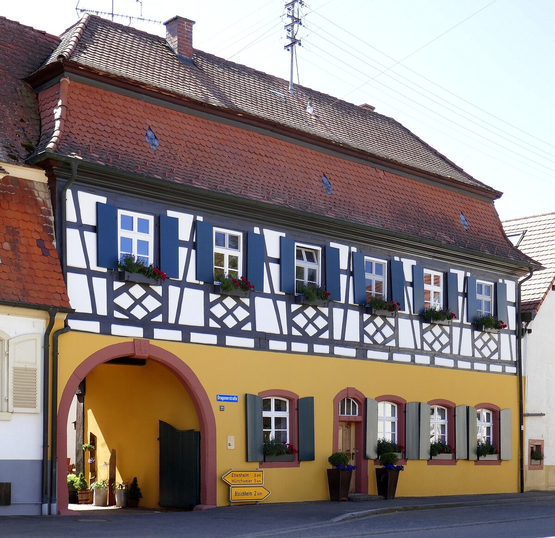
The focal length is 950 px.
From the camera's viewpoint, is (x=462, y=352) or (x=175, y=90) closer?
(x=175, y=90)

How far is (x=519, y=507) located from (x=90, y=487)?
965cm

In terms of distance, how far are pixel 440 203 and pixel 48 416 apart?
1311 cm

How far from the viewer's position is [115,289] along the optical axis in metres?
17.7

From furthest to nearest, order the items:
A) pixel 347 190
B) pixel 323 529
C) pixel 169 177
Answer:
pixel 347 190 > pixel 169 177 > pixel 323 529

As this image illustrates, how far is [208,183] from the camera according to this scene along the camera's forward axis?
19469mm

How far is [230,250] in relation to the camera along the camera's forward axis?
19.8 metres

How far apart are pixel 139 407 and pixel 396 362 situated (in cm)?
633

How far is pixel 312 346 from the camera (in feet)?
69.2

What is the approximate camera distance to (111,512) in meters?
18.7

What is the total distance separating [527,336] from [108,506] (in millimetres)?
12849

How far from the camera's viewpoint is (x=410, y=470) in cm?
2289

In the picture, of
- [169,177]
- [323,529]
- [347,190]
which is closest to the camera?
[323,529]

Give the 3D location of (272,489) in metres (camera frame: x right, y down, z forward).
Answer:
(-0.11, 4.56, 19.72)

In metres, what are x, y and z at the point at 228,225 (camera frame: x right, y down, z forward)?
(-1.02, -0.90, 19.78)

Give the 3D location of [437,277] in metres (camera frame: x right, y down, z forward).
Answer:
(4.15, 0.21, 24.66)

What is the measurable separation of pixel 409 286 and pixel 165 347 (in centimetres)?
764

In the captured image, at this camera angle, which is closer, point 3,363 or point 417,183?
point 3,363

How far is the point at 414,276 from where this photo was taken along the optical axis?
23.7 metres

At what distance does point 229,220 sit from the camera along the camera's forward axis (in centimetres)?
1981

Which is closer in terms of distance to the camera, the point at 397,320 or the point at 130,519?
the point at 130,519

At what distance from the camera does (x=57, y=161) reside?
55.9ft

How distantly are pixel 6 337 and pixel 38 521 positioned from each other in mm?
3121
